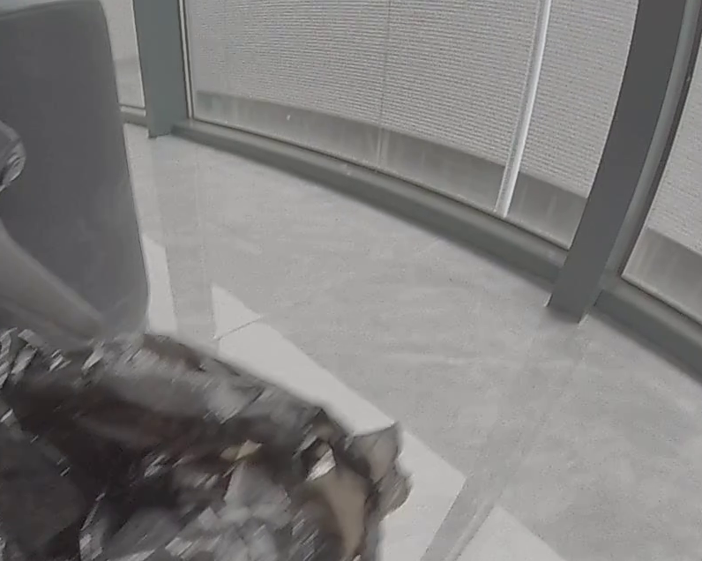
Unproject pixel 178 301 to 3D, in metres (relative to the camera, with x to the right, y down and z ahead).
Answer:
(-0.274, 0.027, 0.699)

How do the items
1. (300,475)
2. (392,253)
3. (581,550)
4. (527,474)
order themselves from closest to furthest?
(300,475) → (581,550) → (527,474) → (392,253)

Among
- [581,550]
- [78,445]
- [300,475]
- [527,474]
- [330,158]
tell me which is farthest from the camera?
[330,158]

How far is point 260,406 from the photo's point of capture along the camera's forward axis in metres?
0.157

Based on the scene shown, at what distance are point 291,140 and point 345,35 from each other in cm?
35.8

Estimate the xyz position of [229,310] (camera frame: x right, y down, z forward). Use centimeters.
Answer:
(-18.4, 4.4, 68.4)

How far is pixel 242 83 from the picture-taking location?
1397mm

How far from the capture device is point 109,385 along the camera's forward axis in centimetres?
15.9

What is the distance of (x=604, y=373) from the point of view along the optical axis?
0.666 metres

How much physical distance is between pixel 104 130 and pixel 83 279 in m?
0.163

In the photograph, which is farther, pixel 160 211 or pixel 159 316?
pixel 160 211

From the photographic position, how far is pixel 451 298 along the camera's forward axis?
2.578 feet

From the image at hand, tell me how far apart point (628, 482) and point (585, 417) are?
107 mm

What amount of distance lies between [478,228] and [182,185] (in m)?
0.743

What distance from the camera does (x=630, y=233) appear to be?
30.03 inches

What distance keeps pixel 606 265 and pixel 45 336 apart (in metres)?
0.787

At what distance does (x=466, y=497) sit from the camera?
0.446 m

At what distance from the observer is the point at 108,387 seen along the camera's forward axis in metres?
0.159

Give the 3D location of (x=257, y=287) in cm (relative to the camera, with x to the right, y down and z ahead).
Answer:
(-15.3, 1.0, 75.2)

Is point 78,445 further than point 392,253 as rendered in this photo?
No

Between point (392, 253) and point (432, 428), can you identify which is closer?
point (432, 428)

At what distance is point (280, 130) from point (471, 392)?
3.395ft

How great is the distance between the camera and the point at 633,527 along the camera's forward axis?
1.428ft
